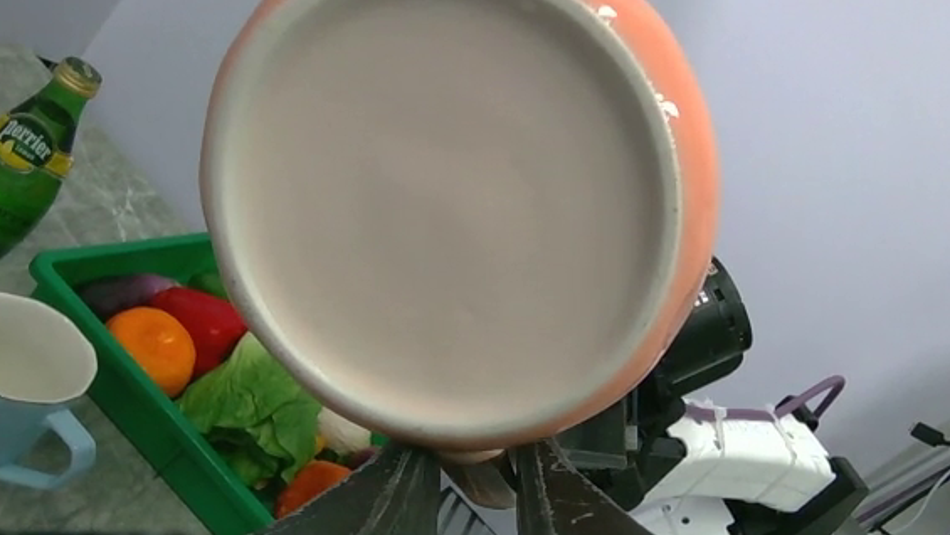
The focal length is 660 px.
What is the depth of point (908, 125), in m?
0.679
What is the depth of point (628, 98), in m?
0.102
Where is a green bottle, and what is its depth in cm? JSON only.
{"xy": [22, 153], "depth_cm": 48.3}
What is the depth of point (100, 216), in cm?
68.2
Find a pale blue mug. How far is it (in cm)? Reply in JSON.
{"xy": [32, 360], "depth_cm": 41.9}
